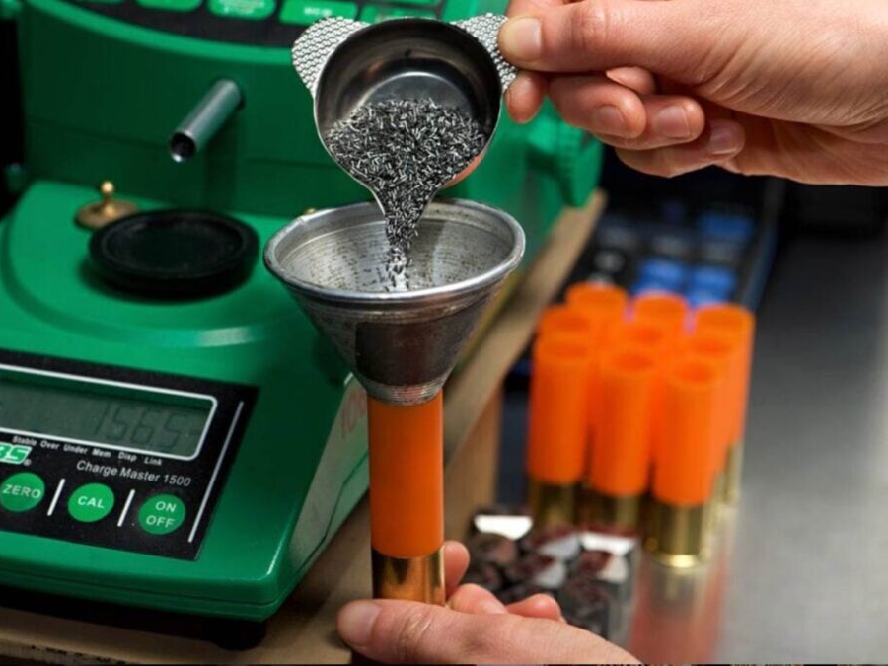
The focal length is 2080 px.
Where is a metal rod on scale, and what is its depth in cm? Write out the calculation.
Location: (205, 119)
Edges: (173, 159), (236, 84)
Size in pixels = sqrt((236 - 173)^2 + (159 - 84)^2) = 98 px
Actual size ≈ 3.4 cm
Depth = focal length * actual size / size in pixels = 2080 * 3.4 / 98 = 72.2 cm
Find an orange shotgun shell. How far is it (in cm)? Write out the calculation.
Location: (406, 478)
Edges: (406, 407), (407, 555)
Size in pixels = sqrt((407 - 406)^2 + (555 - 407)^2) = 148 px
Actual size ≈ 4.6 cm
Depth = focal length * actual size / size in pixels = 2080 * 4.6 / 148 = 64.6 cm
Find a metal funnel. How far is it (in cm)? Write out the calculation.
Location: (411, 316)
Edges: (292, 293), (504, 279)
Size in pixels = sqrt((504 - 292)^2 + (293 - 279)^2) = 212 px
Actual size ≈ 6.3 cm
Depth = focal length * actual size / size in pixels = 2080 * 6.3 / 212 = 61.8 cm
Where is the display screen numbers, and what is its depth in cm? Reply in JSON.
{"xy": [93, 411], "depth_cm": 68.3}
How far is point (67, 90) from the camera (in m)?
0.76
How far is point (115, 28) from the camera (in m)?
0.75
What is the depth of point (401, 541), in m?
0.64
